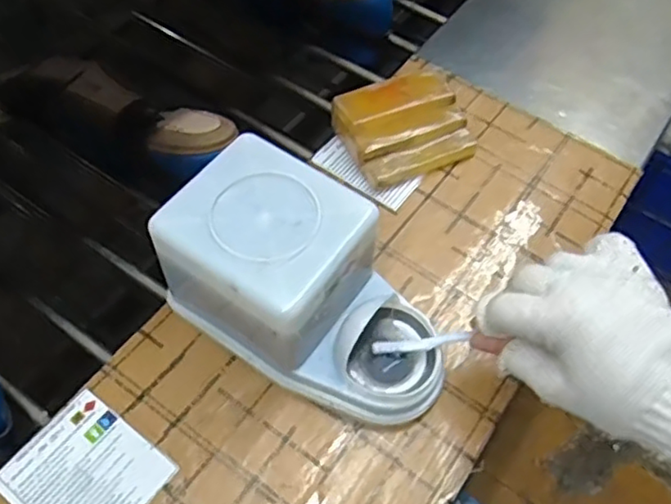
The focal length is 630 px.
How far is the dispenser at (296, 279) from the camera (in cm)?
40.2
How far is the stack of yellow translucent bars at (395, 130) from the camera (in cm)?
52.5
